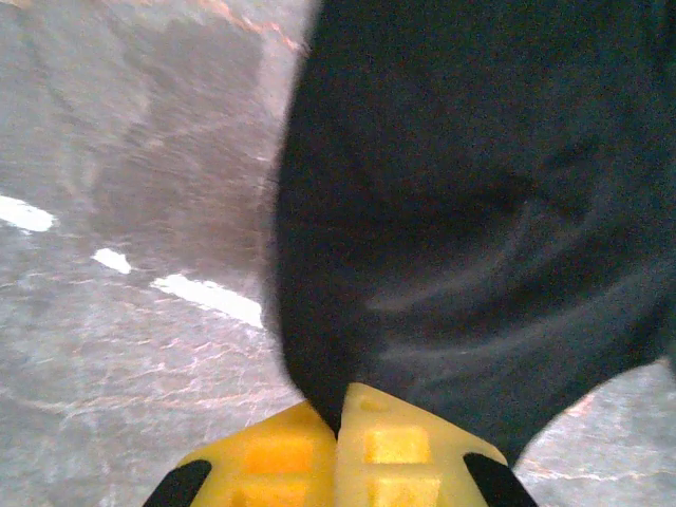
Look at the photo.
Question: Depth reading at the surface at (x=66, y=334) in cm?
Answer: Around 11.8 cm.

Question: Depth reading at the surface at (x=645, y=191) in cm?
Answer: Around 16.7 cm.

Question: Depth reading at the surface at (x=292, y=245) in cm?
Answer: Around 12.9 cm.

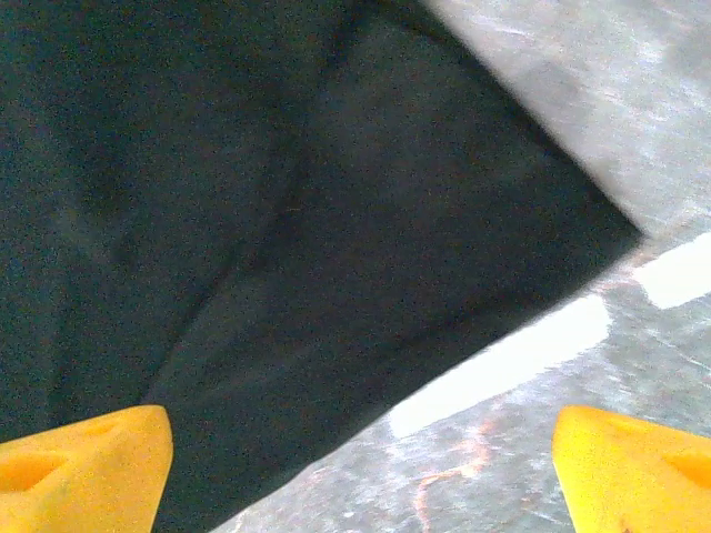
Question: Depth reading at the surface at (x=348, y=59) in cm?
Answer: Around 18.7 cm.

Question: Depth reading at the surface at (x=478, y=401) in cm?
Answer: Around 22.1 cm.

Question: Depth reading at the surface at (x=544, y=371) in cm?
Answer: Around 20.2 cm.

